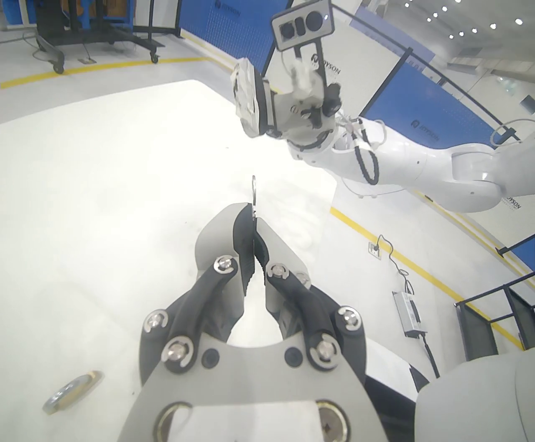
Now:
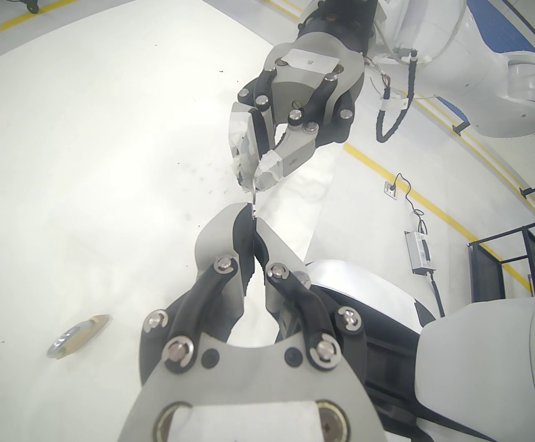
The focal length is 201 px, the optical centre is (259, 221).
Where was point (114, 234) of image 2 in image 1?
[119, 285]
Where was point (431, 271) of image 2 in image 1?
[423, 333]
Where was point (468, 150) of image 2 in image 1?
[442, 214]
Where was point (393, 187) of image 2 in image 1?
[376, 248]
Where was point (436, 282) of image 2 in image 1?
[429, 346]
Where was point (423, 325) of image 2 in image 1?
[419, 390]
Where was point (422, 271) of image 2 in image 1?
[414, 333]
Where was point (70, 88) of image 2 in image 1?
[97, 151]
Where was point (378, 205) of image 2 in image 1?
[364, 264]
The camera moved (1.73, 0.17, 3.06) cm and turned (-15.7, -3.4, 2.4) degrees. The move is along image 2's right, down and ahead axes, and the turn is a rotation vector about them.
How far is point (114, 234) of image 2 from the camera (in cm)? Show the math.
Same point in image 1: (119, 285)
Lens distortion: too large to triangulate
Estimated depth ≈ 23.6 cm
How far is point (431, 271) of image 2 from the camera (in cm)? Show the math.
Same point in image 1: (423, 333)
Lens distortion: too large to triangulate
Estimated depth ≈ 124.1 cm
